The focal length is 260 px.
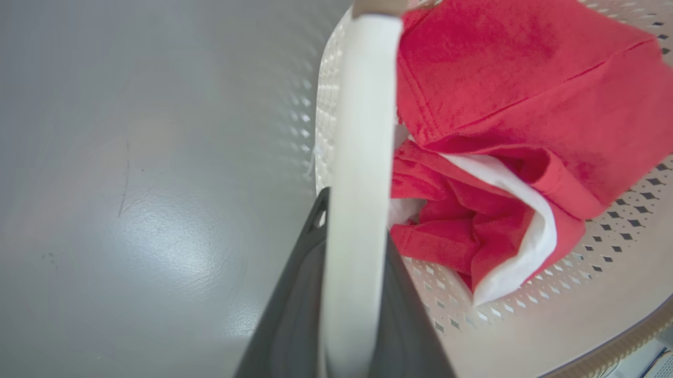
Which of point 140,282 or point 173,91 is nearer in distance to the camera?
point 173,91

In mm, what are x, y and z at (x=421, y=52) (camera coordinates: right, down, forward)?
(45, -68, 134)

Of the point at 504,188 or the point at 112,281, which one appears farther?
the point at 112,281

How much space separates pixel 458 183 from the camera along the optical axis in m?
0.165

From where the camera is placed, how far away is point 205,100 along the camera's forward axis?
0.523 ft

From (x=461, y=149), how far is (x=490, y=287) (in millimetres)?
92

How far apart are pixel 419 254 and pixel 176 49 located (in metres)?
0.206

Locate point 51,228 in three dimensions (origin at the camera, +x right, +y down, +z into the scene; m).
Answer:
(-0.181, 0.031, 0.153)

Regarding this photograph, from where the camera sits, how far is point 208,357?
23.1 centimetres

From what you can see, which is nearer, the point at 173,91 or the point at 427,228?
the point at 173,91

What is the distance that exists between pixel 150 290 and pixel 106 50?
166mm

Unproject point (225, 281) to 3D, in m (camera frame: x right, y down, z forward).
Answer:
(-0.089, 0.081, 0.204)

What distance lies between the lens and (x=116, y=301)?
183 millimetres

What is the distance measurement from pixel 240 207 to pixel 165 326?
0.125m

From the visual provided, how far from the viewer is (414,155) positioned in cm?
16.3

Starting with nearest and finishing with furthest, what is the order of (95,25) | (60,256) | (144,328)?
(95,25)
(60,256)
(144,328)

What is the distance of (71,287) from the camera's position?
16.8 centimetres

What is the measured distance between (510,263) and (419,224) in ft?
0.197

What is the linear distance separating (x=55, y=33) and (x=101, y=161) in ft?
0.242

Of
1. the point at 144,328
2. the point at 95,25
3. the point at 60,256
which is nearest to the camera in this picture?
the point at 95,25

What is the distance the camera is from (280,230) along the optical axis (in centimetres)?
20.4

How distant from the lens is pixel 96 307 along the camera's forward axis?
0.586 ft

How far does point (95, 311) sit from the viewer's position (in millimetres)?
179
